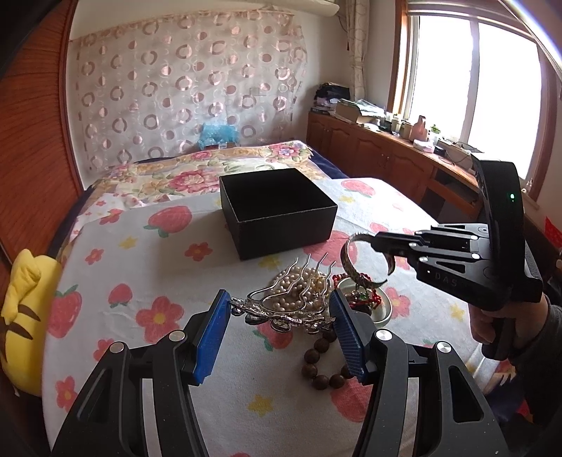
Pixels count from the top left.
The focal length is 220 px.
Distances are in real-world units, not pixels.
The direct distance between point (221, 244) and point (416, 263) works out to 23 centimetres.
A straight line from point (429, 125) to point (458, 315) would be 164 centimetres long.
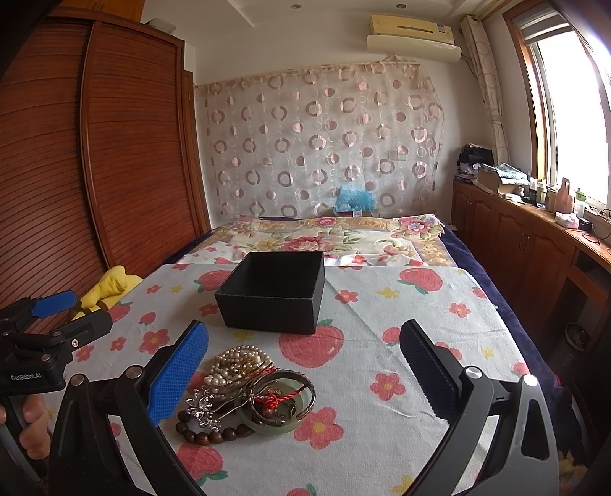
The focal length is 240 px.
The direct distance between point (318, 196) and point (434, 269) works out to 187 centimetres.
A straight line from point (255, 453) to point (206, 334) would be 14 centimetres long.
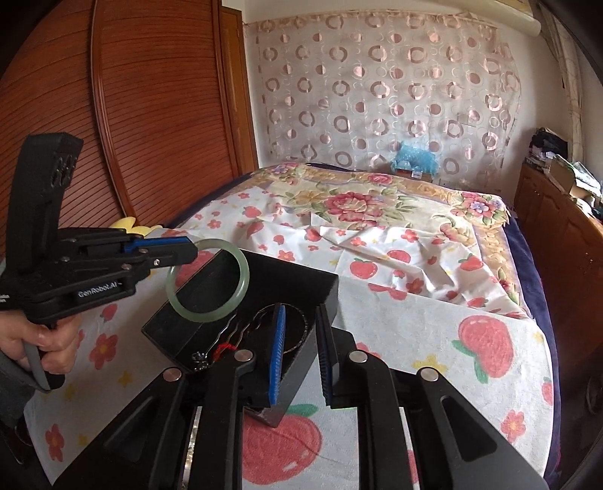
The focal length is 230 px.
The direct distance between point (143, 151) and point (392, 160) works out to 178 centimetres.
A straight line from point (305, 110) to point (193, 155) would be 123 centimetres long.
